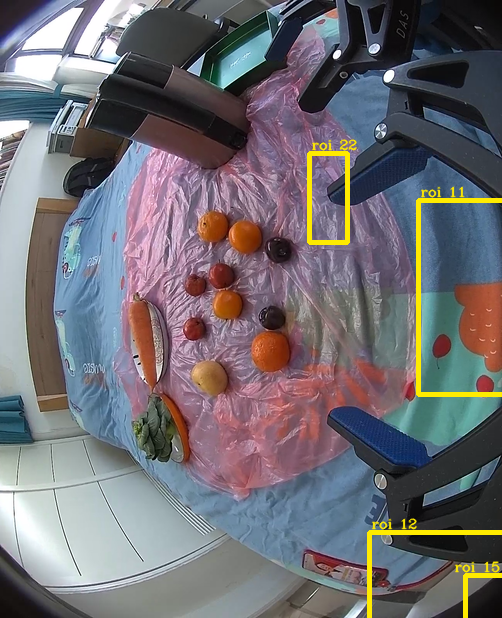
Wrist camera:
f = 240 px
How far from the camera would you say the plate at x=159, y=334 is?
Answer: 45.0 centimeters.
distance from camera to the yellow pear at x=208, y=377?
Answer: 30.6 centimeters.
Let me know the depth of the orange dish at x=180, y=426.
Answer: 40.7 centimeters.
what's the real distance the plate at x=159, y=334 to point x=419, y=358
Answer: 44.4 centimeters.
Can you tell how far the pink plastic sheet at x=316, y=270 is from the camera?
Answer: 22.8 centimeters.
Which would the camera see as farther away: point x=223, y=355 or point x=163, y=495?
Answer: Point x=163, y=495.
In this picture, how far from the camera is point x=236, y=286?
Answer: 30.6 centimeters.
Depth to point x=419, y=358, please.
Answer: 16.1 centimeters.
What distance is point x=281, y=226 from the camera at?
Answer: 25.4 centimeters.
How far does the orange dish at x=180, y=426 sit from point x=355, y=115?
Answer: 56.3 centimeters.
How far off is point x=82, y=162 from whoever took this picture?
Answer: 120.6 centimeters.
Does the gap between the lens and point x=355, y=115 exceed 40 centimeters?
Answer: No.
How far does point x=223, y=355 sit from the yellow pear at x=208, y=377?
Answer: 3.8 centimeters.
